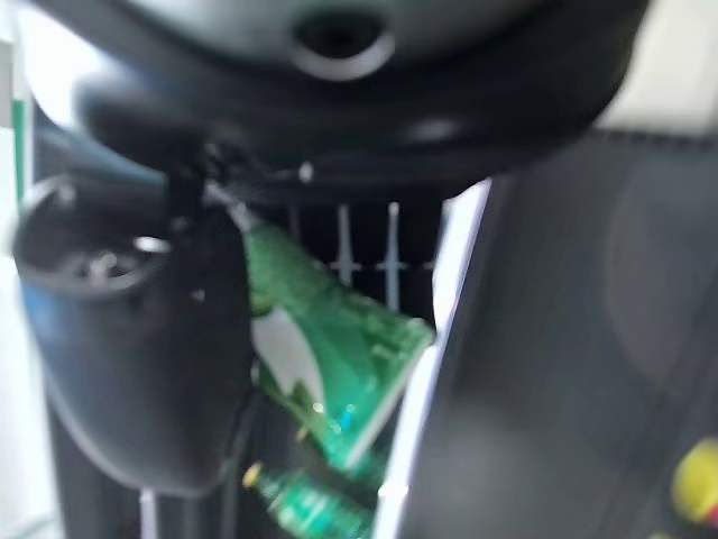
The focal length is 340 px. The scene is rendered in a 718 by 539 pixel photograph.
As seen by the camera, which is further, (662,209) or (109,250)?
(662,209)

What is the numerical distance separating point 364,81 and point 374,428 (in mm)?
82

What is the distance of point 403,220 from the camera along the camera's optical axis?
103 mm

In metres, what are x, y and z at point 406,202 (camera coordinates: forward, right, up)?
(0.093, 0.013, 0.021)

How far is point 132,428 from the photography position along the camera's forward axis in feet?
0.221

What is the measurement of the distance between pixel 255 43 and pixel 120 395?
0.064 m

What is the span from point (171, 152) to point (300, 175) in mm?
21

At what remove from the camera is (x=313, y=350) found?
0.094m

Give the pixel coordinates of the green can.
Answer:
(327, 370)

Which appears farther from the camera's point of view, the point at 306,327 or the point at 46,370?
the point at 306,327

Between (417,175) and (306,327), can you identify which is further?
(306,327)

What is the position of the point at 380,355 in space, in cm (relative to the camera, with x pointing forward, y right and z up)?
(9.5, 0.6, -2.1)

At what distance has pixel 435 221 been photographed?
0.103 meters

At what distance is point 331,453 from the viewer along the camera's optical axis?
9.2 centimetres

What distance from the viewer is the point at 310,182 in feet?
0.218

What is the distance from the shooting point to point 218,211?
66mm

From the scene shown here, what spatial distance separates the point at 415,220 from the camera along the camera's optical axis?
103mm
